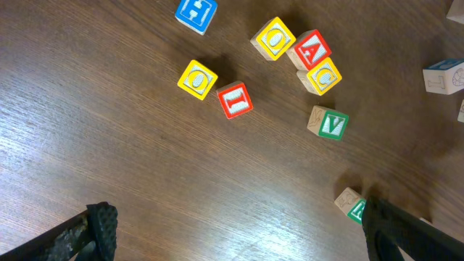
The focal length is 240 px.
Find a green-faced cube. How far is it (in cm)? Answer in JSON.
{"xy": [354, 205], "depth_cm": 31.8}
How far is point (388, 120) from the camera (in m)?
0.30
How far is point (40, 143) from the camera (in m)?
0.27
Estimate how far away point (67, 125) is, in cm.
26.3
